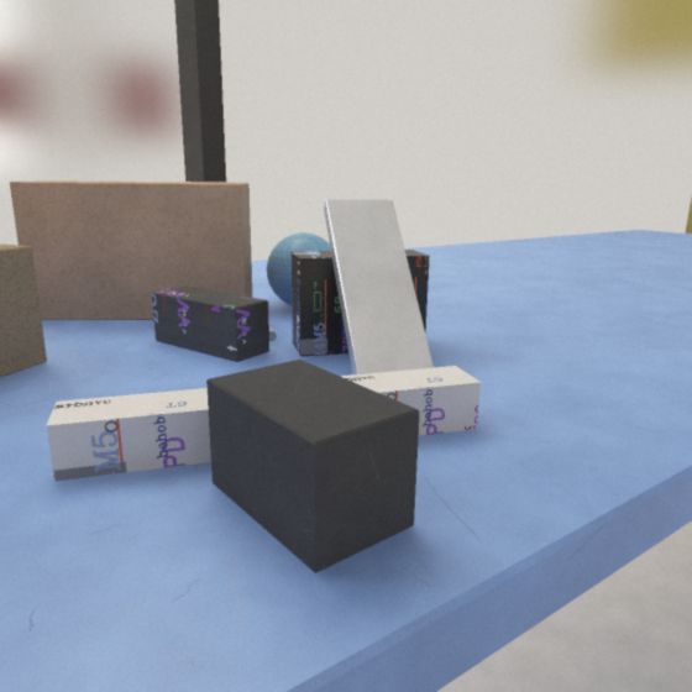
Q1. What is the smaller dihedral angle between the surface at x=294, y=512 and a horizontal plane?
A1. 90 degrees

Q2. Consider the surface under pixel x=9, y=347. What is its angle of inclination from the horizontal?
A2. 90 degrees

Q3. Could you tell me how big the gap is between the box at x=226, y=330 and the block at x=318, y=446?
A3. 13.8 centimeters

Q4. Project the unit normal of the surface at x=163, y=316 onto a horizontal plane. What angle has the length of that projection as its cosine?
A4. 0 degrees

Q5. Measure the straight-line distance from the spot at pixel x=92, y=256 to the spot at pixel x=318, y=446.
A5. 37.1 centimeters

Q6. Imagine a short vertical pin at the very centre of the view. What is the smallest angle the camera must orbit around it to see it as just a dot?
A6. 74 degrees

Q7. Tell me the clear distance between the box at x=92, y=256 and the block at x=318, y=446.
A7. 25.4 centimeters

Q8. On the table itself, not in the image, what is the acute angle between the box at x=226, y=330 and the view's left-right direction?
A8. 36 degrees

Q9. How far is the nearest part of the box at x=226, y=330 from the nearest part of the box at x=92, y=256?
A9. 4.2 centimeters

